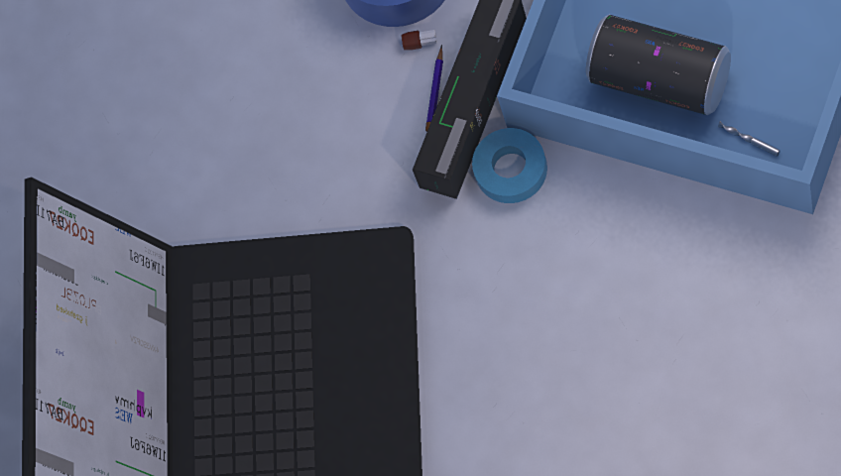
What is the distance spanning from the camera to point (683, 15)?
10.338ft

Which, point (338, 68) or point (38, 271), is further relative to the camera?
point (338, 68)

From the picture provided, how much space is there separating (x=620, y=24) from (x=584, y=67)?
7.4 centimetres

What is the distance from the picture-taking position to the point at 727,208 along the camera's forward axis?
3.078 meters

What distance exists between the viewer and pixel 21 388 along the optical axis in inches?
122.77

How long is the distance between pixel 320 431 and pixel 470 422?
0.448 feet

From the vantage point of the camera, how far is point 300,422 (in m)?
3.052

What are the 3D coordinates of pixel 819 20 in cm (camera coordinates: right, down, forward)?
(37.3, -20.4, 312.9)

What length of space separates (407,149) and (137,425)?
0.373 m

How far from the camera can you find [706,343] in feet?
9.957

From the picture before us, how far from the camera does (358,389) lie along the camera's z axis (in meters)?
3.056

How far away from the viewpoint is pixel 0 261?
10.393 feet

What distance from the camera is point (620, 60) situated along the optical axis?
10.095 feet

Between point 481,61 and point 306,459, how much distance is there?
40.6 centimetres

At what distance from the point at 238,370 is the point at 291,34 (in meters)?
0.345

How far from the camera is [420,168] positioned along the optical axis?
10.124ft

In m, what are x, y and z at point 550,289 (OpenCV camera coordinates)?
(0.120, 0.047, 3.076)

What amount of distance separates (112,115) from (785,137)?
643 mm

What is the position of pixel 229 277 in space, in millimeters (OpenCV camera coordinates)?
(-178, 36, 3114)
